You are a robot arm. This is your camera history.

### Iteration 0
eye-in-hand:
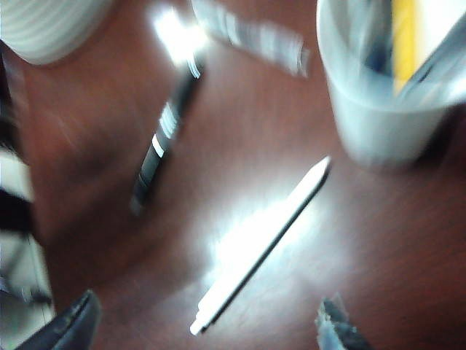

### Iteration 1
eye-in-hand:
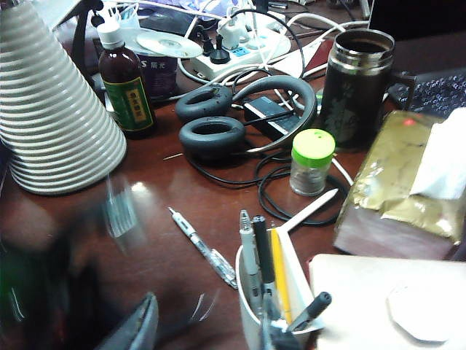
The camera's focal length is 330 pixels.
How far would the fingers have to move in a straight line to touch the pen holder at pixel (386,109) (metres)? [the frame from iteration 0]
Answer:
0.112
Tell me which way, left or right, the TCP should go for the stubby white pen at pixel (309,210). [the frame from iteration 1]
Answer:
right
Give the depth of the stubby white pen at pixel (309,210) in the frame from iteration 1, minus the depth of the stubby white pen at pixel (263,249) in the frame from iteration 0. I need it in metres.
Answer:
0.196
